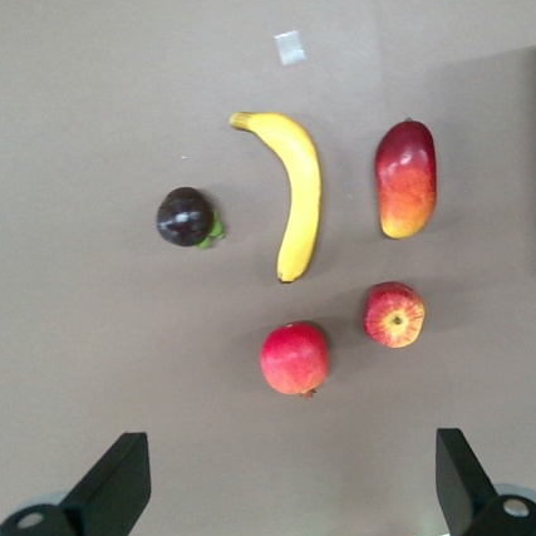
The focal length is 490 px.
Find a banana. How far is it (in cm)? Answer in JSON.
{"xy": [279, 132], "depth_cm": 49.3}
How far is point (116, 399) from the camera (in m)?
0.605
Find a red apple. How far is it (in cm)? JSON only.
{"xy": [393, 309], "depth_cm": 50.6}
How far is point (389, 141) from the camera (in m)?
0.490
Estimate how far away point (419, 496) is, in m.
0.642
